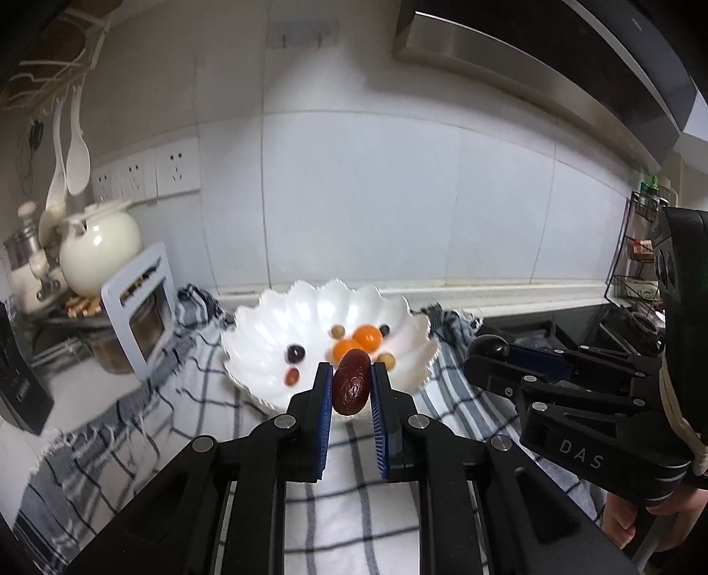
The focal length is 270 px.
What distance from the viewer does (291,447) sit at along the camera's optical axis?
0.229 ft

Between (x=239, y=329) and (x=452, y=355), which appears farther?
(x=452, y=355)

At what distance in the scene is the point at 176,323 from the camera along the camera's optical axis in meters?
0.40

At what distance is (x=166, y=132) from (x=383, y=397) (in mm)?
499

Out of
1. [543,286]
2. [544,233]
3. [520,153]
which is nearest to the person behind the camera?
[520,153]

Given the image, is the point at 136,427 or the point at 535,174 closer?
the point at 136,427

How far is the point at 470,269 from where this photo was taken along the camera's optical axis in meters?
0.53

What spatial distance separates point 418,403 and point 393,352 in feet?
0.31

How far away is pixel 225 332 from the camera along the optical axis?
1.094 ft

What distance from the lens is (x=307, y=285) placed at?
1.533ft

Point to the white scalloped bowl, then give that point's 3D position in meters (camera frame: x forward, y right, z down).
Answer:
(266, 327), at (0.405, -0.131, 0.042)

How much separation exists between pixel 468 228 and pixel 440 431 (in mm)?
488

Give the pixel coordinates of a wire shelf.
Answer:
(637,247)

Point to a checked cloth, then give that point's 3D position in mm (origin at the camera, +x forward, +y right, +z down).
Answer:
[177, 420], at (269, -219, 152)

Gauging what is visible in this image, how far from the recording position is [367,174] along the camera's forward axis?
0.41 meters

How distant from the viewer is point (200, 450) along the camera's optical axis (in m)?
0.06

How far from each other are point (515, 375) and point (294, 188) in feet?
1.31

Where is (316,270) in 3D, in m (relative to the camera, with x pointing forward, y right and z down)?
(0.484, -0.062, -0.055)

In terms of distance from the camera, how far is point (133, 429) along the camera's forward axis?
0.792 ft

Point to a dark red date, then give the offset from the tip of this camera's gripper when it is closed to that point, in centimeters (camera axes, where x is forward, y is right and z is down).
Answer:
(352, 388), offset (-1.2, 0.1, 0.5)

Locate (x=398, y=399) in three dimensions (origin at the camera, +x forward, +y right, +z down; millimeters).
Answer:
(98, 18, 37)
